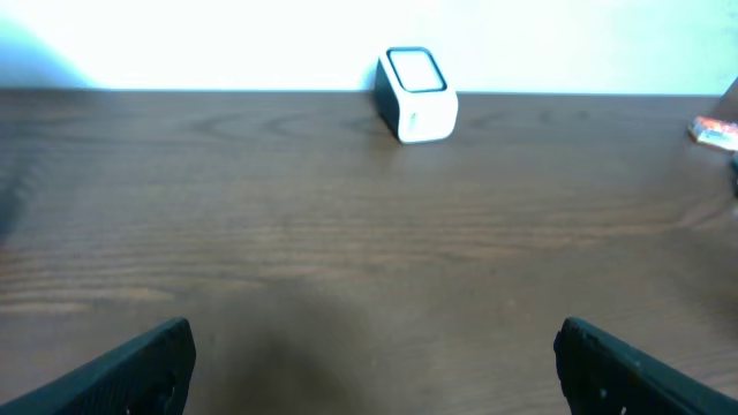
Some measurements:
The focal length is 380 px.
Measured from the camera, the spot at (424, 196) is 44.1 centimetres away.
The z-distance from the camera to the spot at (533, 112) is 63.9 centimetres.
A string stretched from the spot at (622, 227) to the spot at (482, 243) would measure 19.3 centimetres.
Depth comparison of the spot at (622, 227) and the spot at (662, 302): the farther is the spot at (622, 227).
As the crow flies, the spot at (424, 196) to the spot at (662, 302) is 26.4 centimetres.
